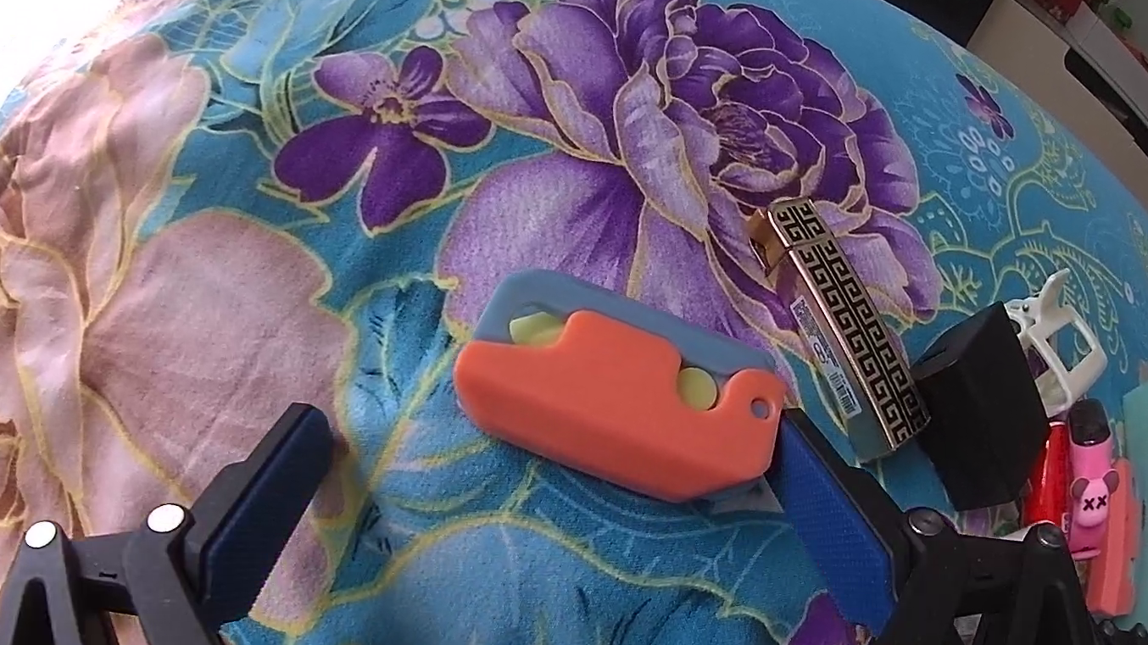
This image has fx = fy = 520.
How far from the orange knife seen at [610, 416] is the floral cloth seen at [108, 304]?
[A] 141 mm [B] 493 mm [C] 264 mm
A
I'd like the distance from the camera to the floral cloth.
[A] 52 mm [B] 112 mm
B
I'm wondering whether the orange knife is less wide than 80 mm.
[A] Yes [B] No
A
